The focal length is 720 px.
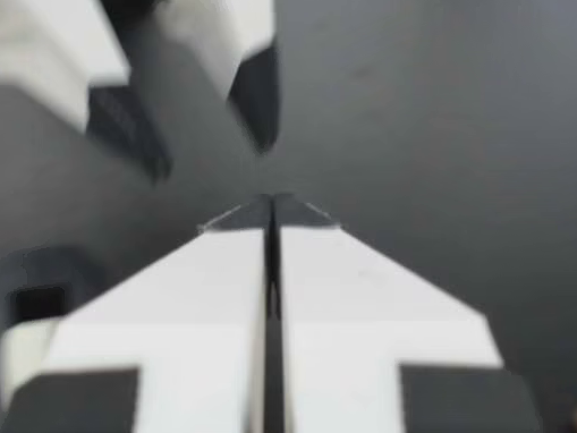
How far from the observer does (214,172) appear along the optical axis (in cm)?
46.4

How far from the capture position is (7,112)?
493mm

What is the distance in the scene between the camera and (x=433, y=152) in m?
0.47

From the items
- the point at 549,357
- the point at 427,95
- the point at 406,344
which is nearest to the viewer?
the point at 406,344

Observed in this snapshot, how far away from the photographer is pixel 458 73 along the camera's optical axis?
517 millimetres

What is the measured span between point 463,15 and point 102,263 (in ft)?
1.09

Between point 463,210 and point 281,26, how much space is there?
0.21 metres

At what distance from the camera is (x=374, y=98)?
0.50 m

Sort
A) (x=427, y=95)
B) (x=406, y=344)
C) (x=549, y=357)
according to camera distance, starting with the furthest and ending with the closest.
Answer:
(x=427, y=95)
(x=549, y=357)
(x=406, y=344)

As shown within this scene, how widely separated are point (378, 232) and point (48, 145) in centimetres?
22.4

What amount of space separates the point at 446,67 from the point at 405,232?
0.15 metres

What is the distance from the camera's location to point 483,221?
1.446 ft

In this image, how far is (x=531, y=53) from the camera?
0.53 m

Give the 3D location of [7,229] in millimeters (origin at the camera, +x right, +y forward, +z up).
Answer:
(-172, 436, -8)

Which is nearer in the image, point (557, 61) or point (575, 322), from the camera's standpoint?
point (575, 322)

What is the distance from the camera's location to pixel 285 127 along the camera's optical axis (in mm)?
487

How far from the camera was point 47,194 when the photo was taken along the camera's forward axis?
1.483 feet

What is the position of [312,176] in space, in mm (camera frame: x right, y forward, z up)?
(15, 462, 26)

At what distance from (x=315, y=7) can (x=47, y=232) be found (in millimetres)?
270

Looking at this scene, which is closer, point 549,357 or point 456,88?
point 549,357

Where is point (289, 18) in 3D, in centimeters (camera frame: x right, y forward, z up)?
(0.1, 55.1, 15.1)

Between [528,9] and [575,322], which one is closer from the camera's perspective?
[575,322]

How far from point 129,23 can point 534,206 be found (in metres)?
0.32
